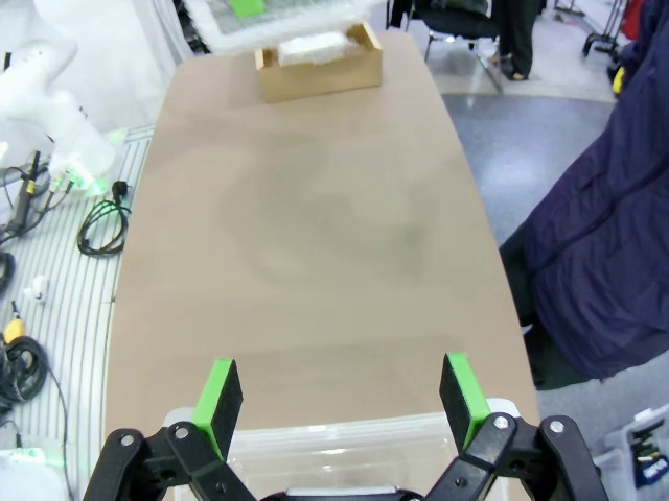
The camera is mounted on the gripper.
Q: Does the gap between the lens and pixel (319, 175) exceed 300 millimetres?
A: Yep
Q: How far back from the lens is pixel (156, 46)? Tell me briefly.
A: About 1617 millimetres from the camera.
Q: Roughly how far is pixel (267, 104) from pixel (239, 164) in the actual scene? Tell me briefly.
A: About 165 millimetres.
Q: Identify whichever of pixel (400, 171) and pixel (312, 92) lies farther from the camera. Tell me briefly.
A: That would be pixel (312, 92).
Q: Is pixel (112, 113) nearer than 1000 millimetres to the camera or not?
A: Nope
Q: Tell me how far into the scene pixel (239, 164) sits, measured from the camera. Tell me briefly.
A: About 646 millimetres.
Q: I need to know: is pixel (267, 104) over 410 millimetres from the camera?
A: Yep
